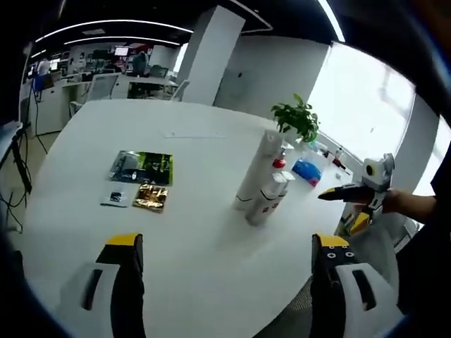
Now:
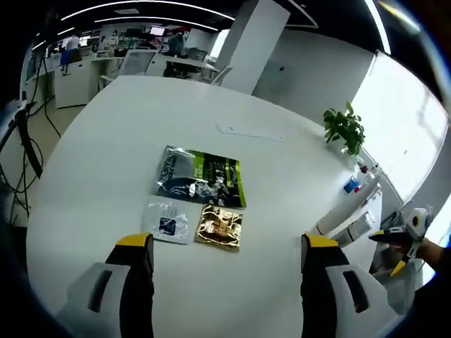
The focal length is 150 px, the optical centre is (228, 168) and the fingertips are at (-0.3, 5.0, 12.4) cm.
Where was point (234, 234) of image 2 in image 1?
[160, 200]
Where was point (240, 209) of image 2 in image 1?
[167, 185]
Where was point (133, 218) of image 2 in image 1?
[94, 195]
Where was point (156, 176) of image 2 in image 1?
[111, 169]
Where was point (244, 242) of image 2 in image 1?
[169, 206]
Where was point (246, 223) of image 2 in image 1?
[171, 194]
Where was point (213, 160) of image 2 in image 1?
[152, 156]
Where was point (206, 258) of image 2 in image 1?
[139, 215]
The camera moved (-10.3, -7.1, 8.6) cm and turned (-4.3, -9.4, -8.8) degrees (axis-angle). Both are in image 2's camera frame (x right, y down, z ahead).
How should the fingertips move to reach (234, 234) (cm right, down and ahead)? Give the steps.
Same point in image 1: (160, 200)
Lens distortion: small
With the camera's turn undone = (160, 200) rotated by (4.3, 9.4, 8.8) degrees = (185, 179)
Parallax in y = 179 - 234 = -55 px
Pixels from centre = 179 - 168 = 11 px
Depth = (focal length · move down - pixels from centre · move ahead) / parallax = (150 · (-7.1) - 11 · 8.6) / (-55) = (-1065 - 94.6) / (-55) = -1159.6 / (-55) = 21.1 cm
Right of the camera ≈ 0.9 cm
Down from the camera ≈ 9.9 cm
Offset = (right, down, depth) - fingertips = (0.9, 9.9, 21.1) - (-0.3, 5.0, 12.4) = (1.2, 4.9, 8.7) cm
Between the fingers? no
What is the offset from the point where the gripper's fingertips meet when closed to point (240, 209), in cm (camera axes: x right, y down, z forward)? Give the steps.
Same point in image 1: (167, 185)
Lens distortion: too large to triangulate
Depth ≈ 24.5 cm
Right of the camera ≈ 2.1 cm
Down from the camera ≈ 6.9 cm
Offset = (right, down, depth) - fingertips = (2.1, 6.9, 24.5) - (-0.3, 5.0, 12.4) = (2.4, 1.9, 12.1) cm
Between the fingers? no
